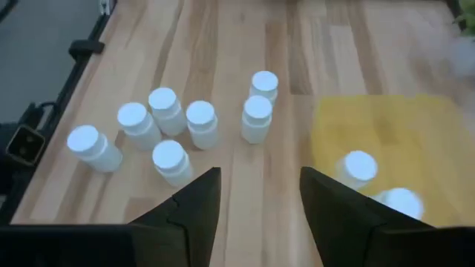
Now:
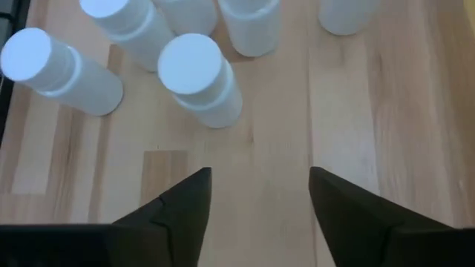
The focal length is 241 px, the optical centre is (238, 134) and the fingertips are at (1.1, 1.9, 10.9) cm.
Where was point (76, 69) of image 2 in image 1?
[104, 147]
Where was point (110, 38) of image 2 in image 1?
[126, 133]
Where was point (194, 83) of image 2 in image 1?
[169, 163]
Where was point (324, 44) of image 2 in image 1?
[243, 147]
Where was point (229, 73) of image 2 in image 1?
[187, 158]
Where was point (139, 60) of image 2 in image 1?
[136, 144]
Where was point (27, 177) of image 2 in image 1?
[44, 208]
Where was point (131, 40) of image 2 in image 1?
[137, 136]
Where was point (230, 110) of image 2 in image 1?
[184, 178]
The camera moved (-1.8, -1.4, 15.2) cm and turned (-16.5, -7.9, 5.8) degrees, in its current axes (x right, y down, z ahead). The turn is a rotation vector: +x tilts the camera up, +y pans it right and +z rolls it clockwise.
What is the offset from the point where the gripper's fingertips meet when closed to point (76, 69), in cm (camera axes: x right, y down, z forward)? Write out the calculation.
Match in image 1: (104, 147)
Lens distortion: small
With the camera's turn undone = (104, 147) rotated by (16.5, 7.9, -5.8) degrees = (141, 89)
Disparity in x = 141 - 76 = 65 px
Pixels from centre = 141 - 238 = -97 px
Depth = (focal length · move right - pixels from centre · move ahead) / disparity = (241 · (-1.8) - (-97) · 15.2) / 65 = (-433.8 - (-1474.4)) / 65 = 1040.6 / 65 = 16.0 cm
Right of the camera ≈ -10.9 cm
Down from the camera ≈ -4.4 cm
From the fingertips = (right, down, depth) - fingertips = (-10.9, -4.4, 16.0) - (1.1, 1.9, 10.9) = (-12.0, -6.3, 5.1) cm
Would closing now pinch that exact spot? no
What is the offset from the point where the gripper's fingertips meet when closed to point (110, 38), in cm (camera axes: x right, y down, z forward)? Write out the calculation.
Match in image 1: (126, 133)
Lens distortion: small
With the camera's turn undone = (126, 133) rotated by (16.5, 7.9, -5.8) degrees = (158, 73)
Disparity in x = 158 - 110 = 48 px
Pixels from centre = 158 - 238 = -80 px
Depth = (focal length · move right - pixels from centre · move ahead) / disparity = (241 · (-1.8) - (-80) · 15.2) / 48 = (-433.8 - (-1216)) / 48 = 782.2 / 48 = 16.3 cm
Right of the camera ≈ -8.7 cm
Down from the camera ≈ -6.7 cm
From the fingertips = (right, down, depth) - fingertips = (-8.7, -6.7, 16.3) - (1.1, 1.9, 10.9) = (-9.8, -8.6, 5.4) cm
Would closing now pinch that exact spot? no
